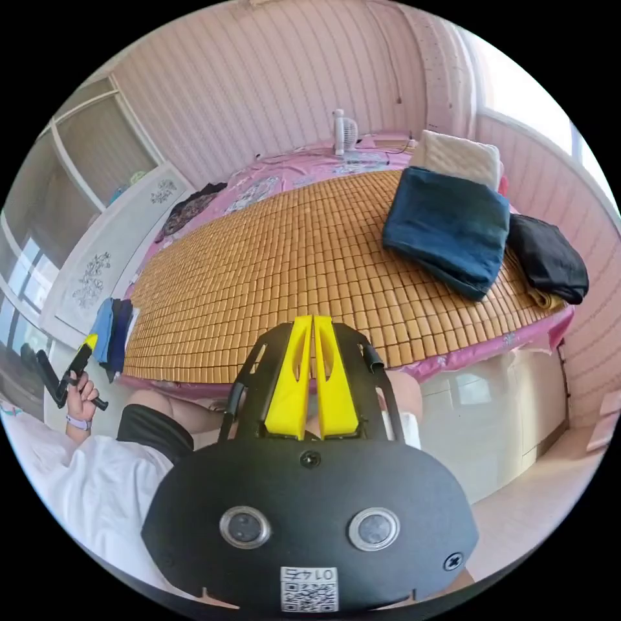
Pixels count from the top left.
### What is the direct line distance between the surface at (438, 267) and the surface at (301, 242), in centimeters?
They're about 34.1 cm apart.

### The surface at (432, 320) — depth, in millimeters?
Depth: 277 mm.

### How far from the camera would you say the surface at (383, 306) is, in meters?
Its depth is about 0.316 m.

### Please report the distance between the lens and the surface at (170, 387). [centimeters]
I'd say 40.0 cm.

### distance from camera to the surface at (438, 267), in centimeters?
28.0 cm, roughly.

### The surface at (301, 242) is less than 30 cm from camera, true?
No.

